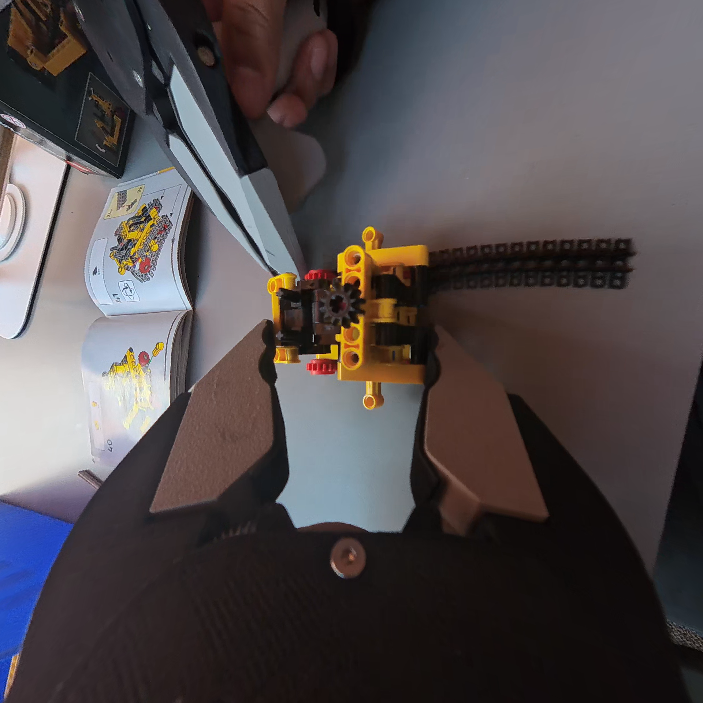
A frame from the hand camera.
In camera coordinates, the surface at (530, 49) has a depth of 14.7 centimeters.
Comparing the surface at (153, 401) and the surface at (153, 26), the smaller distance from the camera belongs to the surface at (153, 26).
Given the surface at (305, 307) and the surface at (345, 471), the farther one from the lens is the surface at (345, 471).
